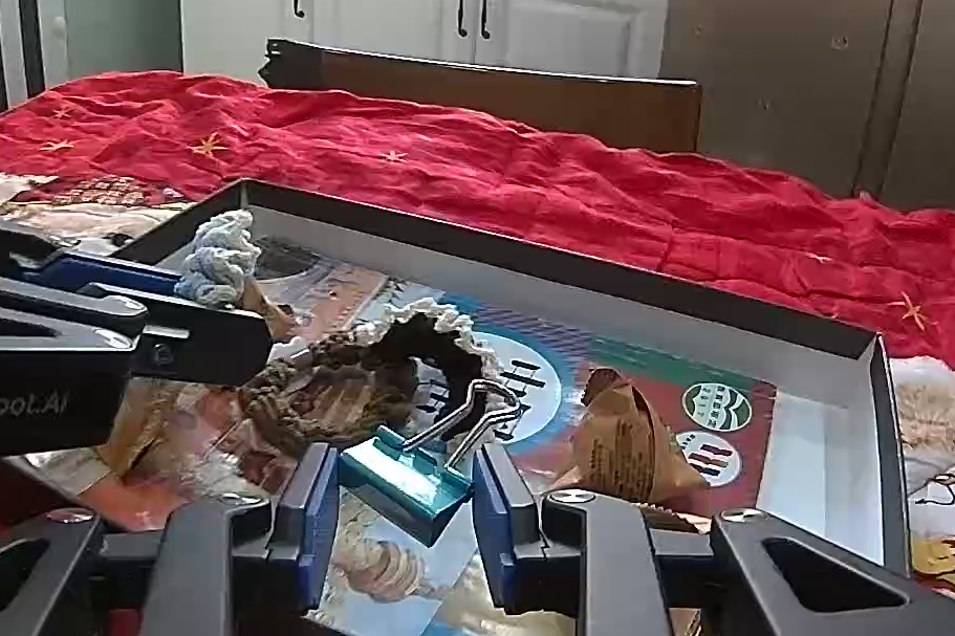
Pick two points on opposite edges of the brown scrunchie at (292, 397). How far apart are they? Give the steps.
Physical size ≈ 7.2 cm
Edges: (257, 426), (456, 341)
Size in pixels = √((456 − 257)² + (426 − 341)²) = 216 px
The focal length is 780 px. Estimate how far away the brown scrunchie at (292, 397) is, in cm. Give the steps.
Distance = focal length × physical size / size in pixels = 780 × 7.2 / 216 = 26.0 cm
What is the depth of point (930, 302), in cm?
37.6
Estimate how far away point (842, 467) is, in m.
0.264
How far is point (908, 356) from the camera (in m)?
0.328
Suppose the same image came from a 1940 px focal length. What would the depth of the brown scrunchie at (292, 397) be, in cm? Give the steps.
Distance = focal length × physical size / size in pixels = 1940 × 7.2 / 216 = 64.7 cm
